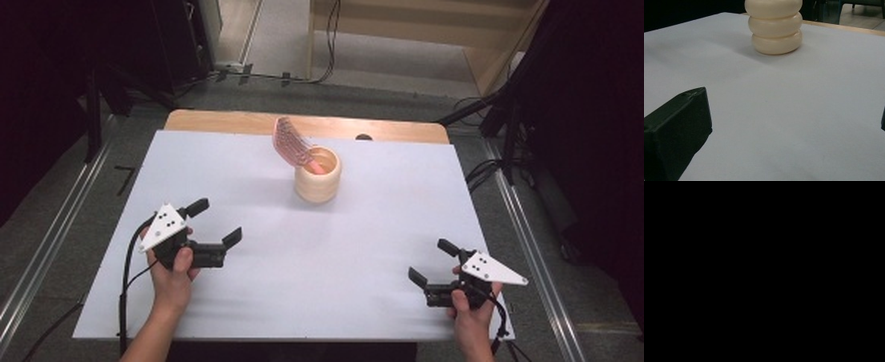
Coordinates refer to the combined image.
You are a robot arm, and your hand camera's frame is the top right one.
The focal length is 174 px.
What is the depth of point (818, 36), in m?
0.40
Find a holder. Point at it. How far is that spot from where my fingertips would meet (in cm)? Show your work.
Where the fingertips would meet: pixel (797, 109), depth ≈ 11.2 cm
Holder: pixel (777, 26), depth ≈ 29.5 cm
Forward = object depth - fingertip depth = 29.5 - 11.2 = 18.3 cm
Right of the fingertips ≈ -1.9 cm
Down from the fingertips ≈ -12.7 cm
Distance = √(forward² + right² + down²) = √(18.3² + (-1.9)² + (-12.7)²) = 22.4 cm
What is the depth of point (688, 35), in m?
0.48
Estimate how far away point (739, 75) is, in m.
0.28
